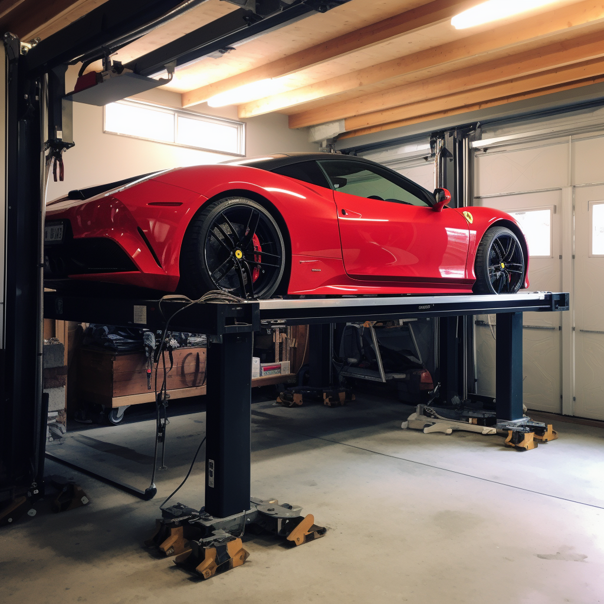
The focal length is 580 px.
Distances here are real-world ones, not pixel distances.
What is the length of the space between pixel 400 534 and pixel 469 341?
4229 mm

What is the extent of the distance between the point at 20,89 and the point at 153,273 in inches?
64.8

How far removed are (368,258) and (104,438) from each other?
2964 millimetres

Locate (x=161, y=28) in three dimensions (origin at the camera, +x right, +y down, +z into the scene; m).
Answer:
(-1.23, -2.40, 5.03)

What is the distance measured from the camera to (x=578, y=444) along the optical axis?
5.14m

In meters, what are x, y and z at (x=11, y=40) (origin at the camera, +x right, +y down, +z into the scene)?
(-1.78, -1.60, 3.52)

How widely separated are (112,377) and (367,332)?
2964 mm

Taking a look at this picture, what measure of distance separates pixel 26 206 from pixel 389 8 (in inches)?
124

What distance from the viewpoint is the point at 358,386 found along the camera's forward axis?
7762 mm

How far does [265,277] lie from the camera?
3.36m

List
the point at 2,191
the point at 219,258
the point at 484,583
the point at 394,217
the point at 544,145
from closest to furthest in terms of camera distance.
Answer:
the point at 484,583
the point at 219,258
the point at 394,217
the point at 2,191
the point at 544,145

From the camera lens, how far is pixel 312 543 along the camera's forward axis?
2939 mm

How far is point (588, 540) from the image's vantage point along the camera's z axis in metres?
3.04

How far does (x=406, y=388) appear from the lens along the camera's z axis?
6848mm

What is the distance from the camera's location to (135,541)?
9.71ft

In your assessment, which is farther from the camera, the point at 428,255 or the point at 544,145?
the point at 544,145

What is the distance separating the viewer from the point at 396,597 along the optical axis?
7.87 feet

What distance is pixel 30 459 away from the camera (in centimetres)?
353

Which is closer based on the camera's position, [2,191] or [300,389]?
[2,191]

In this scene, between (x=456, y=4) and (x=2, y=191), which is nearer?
(x=456, y=4)

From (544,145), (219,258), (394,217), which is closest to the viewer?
(219,258)

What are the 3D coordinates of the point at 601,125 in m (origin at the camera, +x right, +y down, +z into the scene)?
(3.06, -1.79, 5.86)

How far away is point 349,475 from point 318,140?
5.47m
